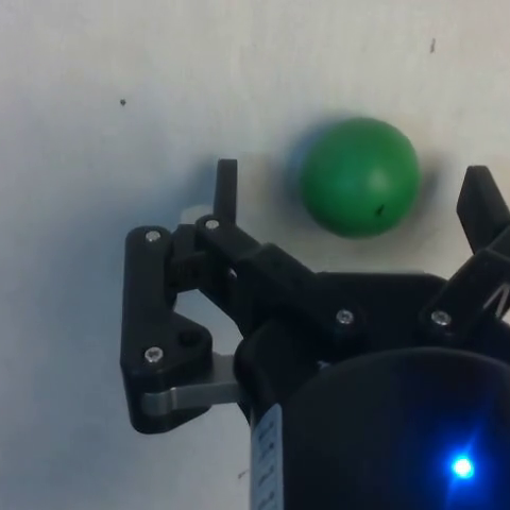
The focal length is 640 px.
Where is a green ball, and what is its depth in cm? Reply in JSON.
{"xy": [359, 183], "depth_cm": 22.2}
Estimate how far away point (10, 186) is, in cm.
25.8
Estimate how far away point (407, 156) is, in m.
0.226
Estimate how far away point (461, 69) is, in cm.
24.3
